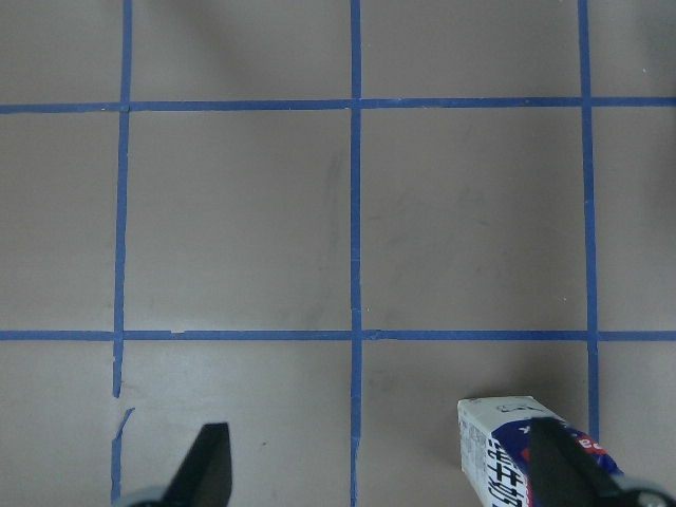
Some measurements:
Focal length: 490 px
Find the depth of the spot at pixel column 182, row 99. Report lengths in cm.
It's roughly 51.2 cm from the lens.
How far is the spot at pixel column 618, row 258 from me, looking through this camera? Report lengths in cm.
I'd estimate 49.8 cm.
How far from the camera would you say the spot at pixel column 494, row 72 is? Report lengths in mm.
It's roughly 507 mm from the lens.
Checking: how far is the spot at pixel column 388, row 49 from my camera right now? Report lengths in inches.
Estimated at 20.1 in.
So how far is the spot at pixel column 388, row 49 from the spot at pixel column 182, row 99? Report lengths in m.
My estimate is 0.222 m.
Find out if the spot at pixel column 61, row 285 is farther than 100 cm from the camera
nope
